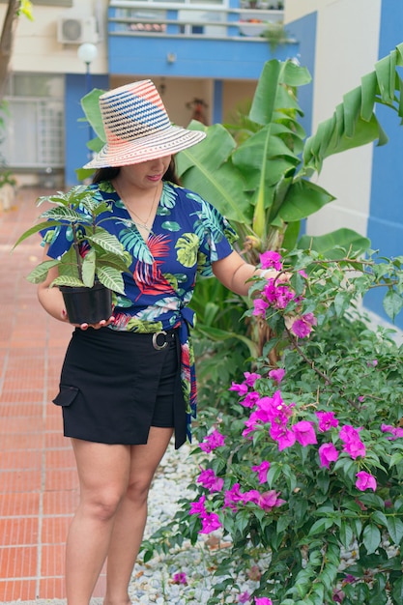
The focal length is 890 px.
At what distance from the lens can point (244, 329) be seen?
566cm

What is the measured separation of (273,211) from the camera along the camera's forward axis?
5.11m

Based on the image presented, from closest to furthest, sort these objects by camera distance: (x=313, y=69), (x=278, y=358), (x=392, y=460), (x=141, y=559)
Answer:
(x=392, y=460) < (x=141, y=559) < (x=278, y=358) < (x=313, y=69)

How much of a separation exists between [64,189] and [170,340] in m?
20.3

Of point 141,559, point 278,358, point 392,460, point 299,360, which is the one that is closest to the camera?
point 392,460

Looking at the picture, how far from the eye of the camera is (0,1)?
20828mm

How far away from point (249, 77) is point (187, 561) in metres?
18.0

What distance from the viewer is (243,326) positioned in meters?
5.66

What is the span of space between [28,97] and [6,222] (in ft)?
27.0

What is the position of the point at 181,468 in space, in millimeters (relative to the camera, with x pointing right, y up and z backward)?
(-116, -946, -5066)

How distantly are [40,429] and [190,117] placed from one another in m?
20.3

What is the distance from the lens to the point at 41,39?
69.7ft

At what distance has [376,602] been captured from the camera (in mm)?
2627

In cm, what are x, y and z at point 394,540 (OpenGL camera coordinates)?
(53, -66, -245)

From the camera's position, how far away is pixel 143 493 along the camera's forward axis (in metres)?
3.12

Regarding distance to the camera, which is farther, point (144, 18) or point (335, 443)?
point (144, 18)

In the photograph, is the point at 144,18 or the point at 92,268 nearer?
the point at 92,268

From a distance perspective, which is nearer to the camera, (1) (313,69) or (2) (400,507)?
(2) (400,507)

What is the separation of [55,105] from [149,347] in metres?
21.0

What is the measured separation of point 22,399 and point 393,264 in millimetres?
4205

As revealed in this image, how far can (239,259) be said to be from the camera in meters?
3.17

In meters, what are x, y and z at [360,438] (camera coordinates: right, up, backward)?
(0.46, -0.39, -2.57)

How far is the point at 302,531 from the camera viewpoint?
2.87 m
